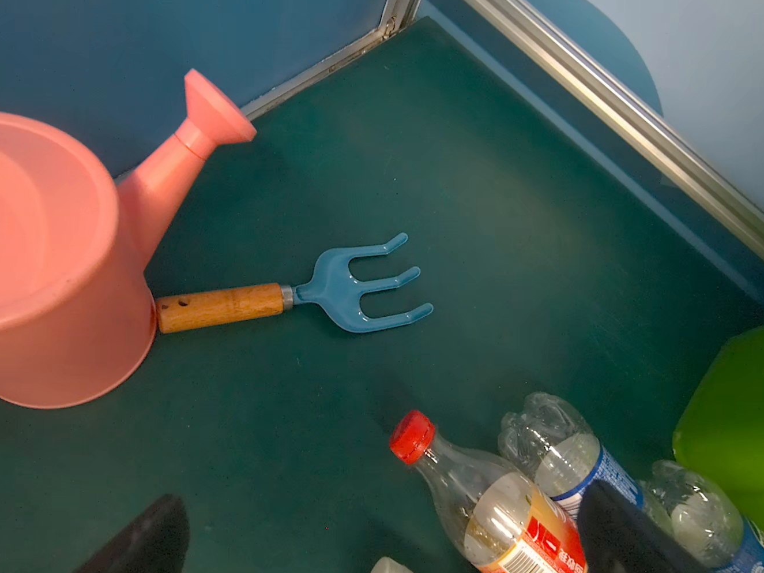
I'm aiming for the red-capped bottle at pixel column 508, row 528: left or right from here? right
I'm aiming for the blue hand fork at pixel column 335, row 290: left or right from here? left
In the wrist camera image, does the gripper need to move up or down to point straight at the red-capped bottle? down
how far ahead of the gripper tips is the red-capped bottle along its axis
Measure in m. Roughly is fine. Leave out the unit. 0.08
Estimate how much forward motion is left before the fingertips come level with the blue hand fork. Measure in m. Roughly is fine. Leave out the unit. 0.20
